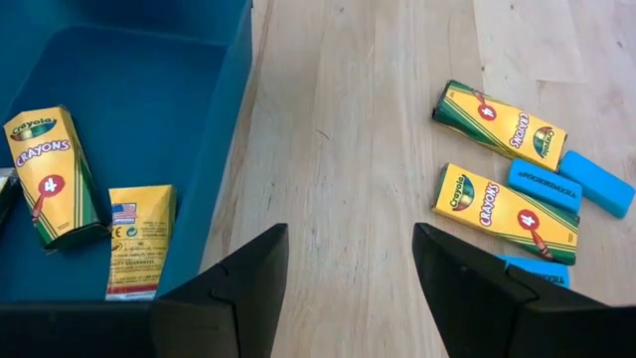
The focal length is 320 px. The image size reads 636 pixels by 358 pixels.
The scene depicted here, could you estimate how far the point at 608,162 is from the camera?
9.84 inches

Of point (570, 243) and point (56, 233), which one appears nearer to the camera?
point (56, 233)

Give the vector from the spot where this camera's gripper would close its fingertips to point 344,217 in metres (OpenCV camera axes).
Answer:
(0.007, 0.007, 0.114)

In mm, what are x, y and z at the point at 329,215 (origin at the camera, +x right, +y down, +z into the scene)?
(7, 24, 224)

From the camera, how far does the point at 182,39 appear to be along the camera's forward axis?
270 millimetres

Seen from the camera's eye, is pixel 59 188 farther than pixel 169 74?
No

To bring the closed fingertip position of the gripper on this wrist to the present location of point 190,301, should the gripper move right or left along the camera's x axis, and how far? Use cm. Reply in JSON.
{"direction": "left", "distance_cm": 3.4}

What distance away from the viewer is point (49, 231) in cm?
19.0

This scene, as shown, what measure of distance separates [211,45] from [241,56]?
0.067m

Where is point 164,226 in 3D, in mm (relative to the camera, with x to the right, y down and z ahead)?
(-94, 27, 194)

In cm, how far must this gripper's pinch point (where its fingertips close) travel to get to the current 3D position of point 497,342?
5.4

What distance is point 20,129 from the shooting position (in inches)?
8.40

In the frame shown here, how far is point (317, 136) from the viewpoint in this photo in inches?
9.63

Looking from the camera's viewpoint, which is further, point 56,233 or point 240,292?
point 56,233

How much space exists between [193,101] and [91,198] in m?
0.098

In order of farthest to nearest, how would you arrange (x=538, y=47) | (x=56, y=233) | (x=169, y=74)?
(x=538, y=47), (x=169, y=74), (x=56, y=233)

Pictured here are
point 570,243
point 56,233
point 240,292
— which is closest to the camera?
point 240,292

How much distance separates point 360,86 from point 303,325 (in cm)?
18.4

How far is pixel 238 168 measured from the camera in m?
0.232

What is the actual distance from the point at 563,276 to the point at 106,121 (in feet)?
1.107

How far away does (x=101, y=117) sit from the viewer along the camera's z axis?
0.789 ft

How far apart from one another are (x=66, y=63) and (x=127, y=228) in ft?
0.550

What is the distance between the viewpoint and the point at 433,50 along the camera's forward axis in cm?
28.0

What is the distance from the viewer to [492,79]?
0.273m

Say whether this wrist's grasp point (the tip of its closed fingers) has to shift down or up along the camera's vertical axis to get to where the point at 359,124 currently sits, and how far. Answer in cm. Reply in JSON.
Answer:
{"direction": "up", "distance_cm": 6.2}

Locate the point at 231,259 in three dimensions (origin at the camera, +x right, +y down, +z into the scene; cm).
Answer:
(-2.1, 1.9, 7.7)

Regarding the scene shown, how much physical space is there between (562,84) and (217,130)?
28.9cm
